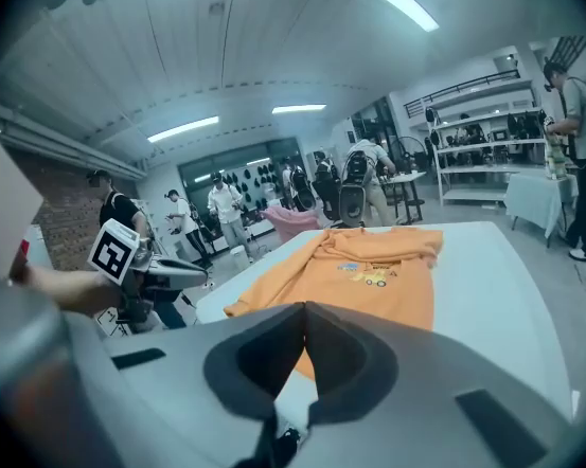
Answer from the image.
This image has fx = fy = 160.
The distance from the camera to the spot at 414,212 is 7.6 ft.
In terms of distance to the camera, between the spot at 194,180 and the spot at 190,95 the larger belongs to the spot at 194,180.
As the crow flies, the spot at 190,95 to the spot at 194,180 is 8.2 ft.
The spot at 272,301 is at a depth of 1.2 ft.
